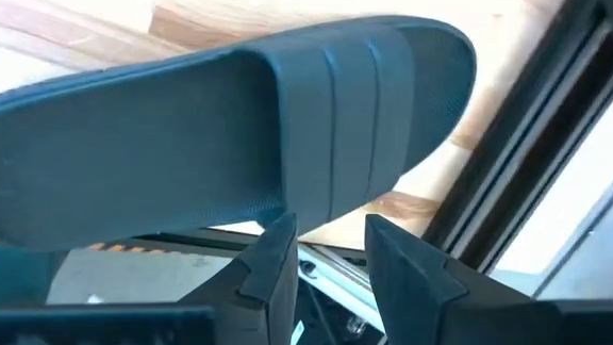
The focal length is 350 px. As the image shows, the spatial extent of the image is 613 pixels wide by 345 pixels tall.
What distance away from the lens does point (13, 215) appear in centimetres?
17.3

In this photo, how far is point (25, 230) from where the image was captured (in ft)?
0.587

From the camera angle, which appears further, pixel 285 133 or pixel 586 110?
pixel 586 110

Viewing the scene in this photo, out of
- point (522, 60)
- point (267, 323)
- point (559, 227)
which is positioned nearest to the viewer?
point (267, 323)

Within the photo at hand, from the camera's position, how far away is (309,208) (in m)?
0.186

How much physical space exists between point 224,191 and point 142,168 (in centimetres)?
4.5

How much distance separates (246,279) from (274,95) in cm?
12.5

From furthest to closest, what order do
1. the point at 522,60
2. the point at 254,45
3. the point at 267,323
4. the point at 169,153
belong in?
1. the point at 522,60
2. the point at 169,153
3. the point at 254,45
4. the point at 267,323

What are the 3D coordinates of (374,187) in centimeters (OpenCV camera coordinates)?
(4.0, 0.9, 20.4)

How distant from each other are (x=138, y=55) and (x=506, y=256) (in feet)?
1.124

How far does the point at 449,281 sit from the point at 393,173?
0.481 ft

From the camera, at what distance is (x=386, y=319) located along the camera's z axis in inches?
3.41

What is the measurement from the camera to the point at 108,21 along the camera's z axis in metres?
0.150

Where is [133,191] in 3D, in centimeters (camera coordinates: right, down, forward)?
(-9.3, 1.0, 18.6)

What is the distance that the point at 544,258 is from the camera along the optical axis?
1.165 feet

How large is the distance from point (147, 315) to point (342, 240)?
0.236 m

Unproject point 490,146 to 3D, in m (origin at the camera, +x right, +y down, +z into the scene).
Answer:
(0.132, -0.019, 0.248)

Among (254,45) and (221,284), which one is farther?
(254,45)

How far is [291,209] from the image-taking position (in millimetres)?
179

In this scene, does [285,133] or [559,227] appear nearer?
[285,133]

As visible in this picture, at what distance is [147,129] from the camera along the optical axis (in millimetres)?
170

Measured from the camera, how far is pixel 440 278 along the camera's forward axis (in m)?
0.065

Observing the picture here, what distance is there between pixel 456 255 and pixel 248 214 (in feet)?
0.580
